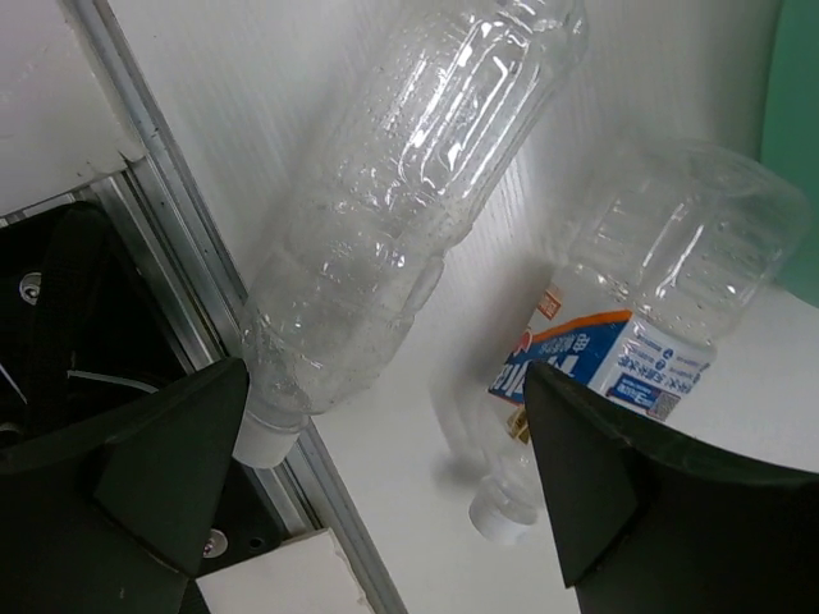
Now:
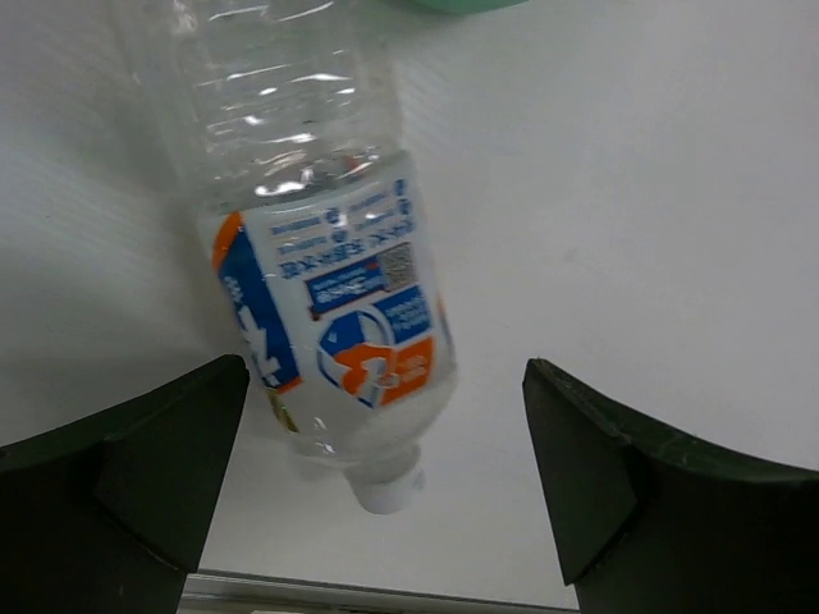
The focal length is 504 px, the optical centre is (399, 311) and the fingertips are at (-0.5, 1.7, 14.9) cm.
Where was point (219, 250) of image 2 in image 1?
[598, 318]
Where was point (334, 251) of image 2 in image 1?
[649, 371]
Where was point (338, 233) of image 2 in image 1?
[660, 364]
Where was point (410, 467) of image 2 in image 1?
[526, 520]
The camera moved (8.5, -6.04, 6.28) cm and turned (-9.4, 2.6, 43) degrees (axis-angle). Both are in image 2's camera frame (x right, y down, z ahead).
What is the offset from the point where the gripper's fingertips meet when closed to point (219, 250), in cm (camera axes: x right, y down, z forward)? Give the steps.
In image 1: (598, 318)
Lens distortion: small
With the camera's turn undone = (598, 318) rotated by (9.4, -2.6, -43) degrees = (501, 110)
Disparity in x = 501 − 219 = 282 px
Pixels from centre = 501 − 399 = 102 px
Depth = (focal length × move right − pixels from centre × move ahead) ÷ disparity = (504 × 8.5 − 102 × 6.28) ÷ 282 = (4284 − 640.56) ÷ 282 = 3643.44 ÷ 282 = 12.9 cm
Right of the camera = (x − centre x) × depth ÷ focal length = (219 − 399) × 12.9 ÷ 504 = -4.6 cm
Down from the camera = (y − centre y) × depth ÷ focal length = (250 − 311) × 12.9 ÷ 504 = -1.6 cm
Offset = (right, down, depth) − fingertips = (-4.6, -1.6, 12.9) − (-0.5, 1.7, 14.9) = (-4.1, -3.3, -2.0) cm
Between the fingers? no
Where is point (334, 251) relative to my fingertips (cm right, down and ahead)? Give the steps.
In image 1: (649, 371)
Lens distortion: small
With the camera's turn undone = (649, 371) rotated by (9.4, -2.6, -43) degrees = (573, 116)
Disparity in x = 573 − 334 = 239 px
Pixels from centre = 573 − 399 = 174 px
Depth = (focal length × move right − pixels from centre × move ahead) ÷ disparity = (504 × 8.5 − 174 × 6.28) ÷ 239 = (4284 − 1092.72) ÷ 239 = 3191.28 ÷ 239 = 13.4 cm
Right of the camera = (x − centre x) × depth ÷ focal length = (334 − 399) × 13.4 ÷ 504 = -1.7 cm
Down from the camera = (y − centre y) × depth ÷ focal length = (251 − 311) × 13.4 ÷ 504 = -1.6 cm
Offset = (right, down, depth) − fingertips = (-1.7, -1.6, 13.4) − (-0.5, 1.7, 14.9) = (-1.2, -3.3, -1.5) cm
Between the fingers? no
